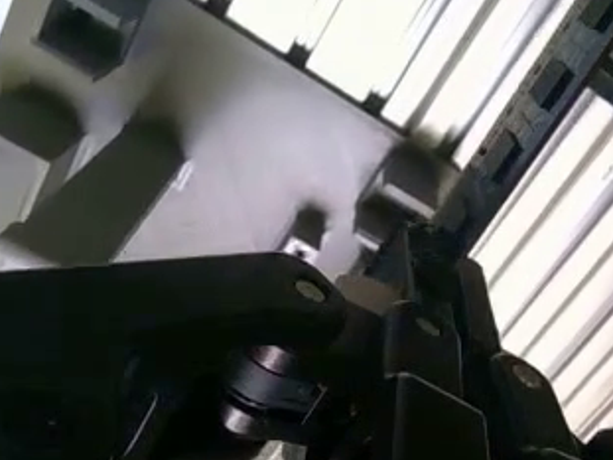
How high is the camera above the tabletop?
Roughly 0.353 m

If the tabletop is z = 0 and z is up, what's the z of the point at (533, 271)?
Roughly 0.000 m

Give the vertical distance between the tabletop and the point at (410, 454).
Roughly 0.288 m

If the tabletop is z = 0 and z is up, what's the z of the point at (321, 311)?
Roughly 0.261 m

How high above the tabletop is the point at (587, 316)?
Roughly 0.000 m

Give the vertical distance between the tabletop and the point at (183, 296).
Roughly 0.271 m

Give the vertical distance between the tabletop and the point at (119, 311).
Roughly 0.278 m

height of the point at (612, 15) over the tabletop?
Roughly 0.208 m

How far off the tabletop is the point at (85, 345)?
Roughly 0.286 m

